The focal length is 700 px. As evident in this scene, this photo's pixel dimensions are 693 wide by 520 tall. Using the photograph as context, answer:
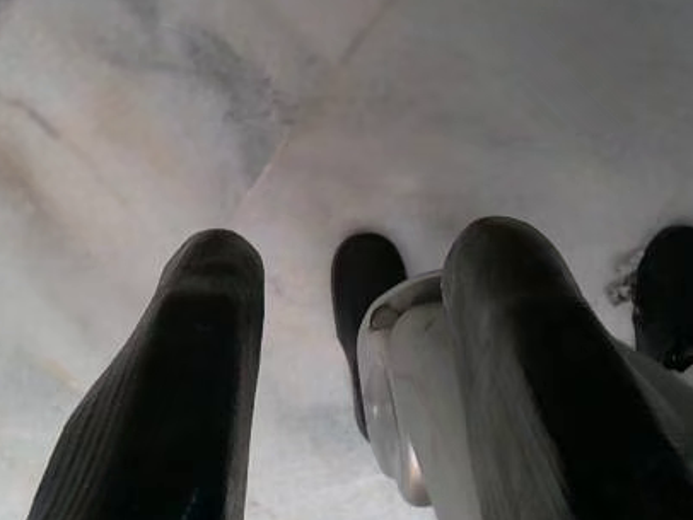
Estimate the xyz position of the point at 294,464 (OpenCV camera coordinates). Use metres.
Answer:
(-0.049, 0.188, 0.662)

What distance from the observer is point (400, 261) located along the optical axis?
635 mm

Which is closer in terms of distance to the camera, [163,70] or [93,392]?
[93,392]

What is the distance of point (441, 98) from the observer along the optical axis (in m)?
0.631

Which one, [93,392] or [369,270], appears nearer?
[93,392]

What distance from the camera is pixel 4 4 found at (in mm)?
609

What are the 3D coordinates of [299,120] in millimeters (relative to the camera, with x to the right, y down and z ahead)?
(-43, -126, 629)

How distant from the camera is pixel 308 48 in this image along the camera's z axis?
0.623 m

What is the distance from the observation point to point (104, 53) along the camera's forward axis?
61.7 centimetres

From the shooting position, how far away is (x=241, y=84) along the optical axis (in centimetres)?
62.4

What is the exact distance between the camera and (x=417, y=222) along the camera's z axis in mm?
642

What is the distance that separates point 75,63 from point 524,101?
407 millimetres

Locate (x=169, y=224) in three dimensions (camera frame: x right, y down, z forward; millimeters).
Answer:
(-162, -33, 634)

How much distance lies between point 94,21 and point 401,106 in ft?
0.947

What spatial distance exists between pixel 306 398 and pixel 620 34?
17.07 inches

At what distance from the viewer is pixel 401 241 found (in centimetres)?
64.3

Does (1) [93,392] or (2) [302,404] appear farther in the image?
(2) [302,404]

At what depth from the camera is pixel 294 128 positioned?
629mm

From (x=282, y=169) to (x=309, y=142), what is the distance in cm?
3.5

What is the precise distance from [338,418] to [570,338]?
602 mm

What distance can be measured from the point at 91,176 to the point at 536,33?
0.422 m
